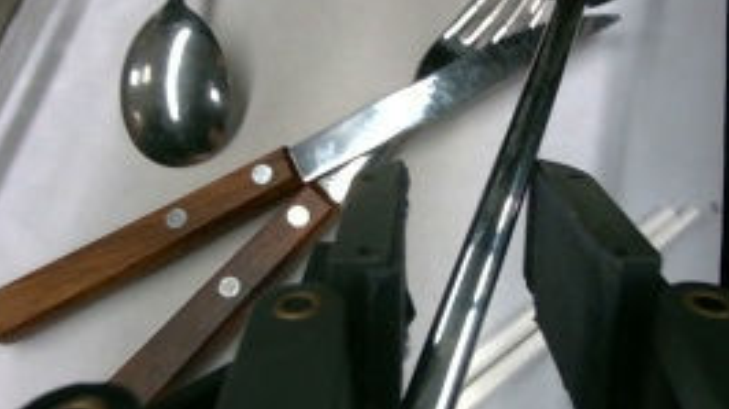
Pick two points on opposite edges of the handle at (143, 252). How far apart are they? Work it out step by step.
True size ≈ 1.5 cm
Edge pixels: (129, 224), (152, 270)
Size in the image = √((152 - 129)² + (270 - 224)²) = 51 px
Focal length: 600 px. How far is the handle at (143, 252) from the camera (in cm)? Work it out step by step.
Distance from the camera = focal length · true size / size in the image = 600 · 1.5 / 51 = 17.6 cm
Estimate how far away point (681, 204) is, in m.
0.168
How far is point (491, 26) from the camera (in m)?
0.192
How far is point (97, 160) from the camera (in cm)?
19.2
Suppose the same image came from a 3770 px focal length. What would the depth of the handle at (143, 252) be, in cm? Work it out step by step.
Distance from the camera = focal length · true size / size in the image = 3770 · 1.5 / 51 = 110.9 cm
